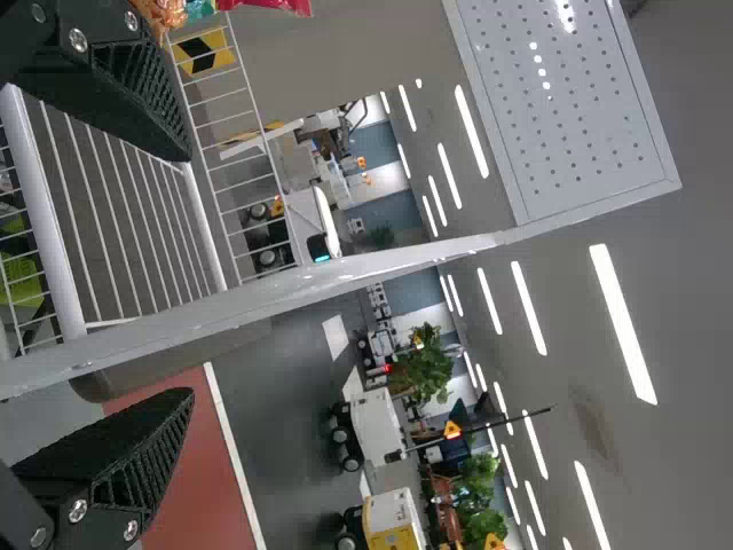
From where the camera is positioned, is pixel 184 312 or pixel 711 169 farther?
pixel 711 169

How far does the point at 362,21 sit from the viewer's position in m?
1.69

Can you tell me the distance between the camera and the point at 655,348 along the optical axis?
3083 millimetres

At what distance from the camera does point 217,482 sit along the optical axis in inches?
89.98

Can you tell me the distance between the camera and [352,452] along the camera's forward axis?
4.75 m

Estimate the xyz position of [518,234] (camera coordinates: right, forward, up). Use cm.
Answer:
(16.3, 50.2, 4.2)

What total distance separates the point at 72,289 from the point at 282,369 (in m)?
3.84

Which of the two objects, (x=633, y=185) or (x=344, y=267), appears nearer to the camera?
(x=344, y=267)

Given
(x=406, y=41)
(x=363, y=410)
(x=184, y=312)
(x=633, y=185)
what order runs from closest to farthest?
1. (x=184, y=312)
2. (x=633, y=185)
3. (x=406, y=41)
4. (x=363, y=410)

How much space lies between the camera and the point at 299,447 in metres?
3.70

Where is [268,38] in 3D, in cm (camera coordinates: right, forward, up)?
(-36.9, 160.7, 84.0)

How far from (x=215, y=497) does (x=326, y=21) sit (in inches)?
87.09

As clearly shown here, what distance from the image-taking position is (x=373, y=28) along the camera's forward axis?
1747 mm

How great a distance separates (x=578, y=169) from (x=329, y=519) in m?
4.04

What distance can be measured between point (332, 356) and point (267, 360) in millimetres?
2581

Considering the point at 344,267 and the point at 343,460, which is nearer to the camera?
the point at 344,267

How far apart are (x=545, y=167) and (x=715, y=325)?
256.5cm

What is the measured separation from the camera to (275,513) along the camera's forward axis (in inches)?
111.27

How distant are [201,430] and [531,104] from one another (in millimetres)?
2315

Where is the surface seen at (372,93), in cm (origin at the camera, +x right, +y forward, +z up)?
(0.6, 229.6, 91.4)

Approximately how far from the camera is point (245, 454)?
2.72m

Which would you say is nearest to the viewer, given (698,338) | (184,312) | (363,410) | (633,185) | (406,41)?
(184,312)

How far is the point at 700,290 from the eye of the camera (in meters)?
2.44
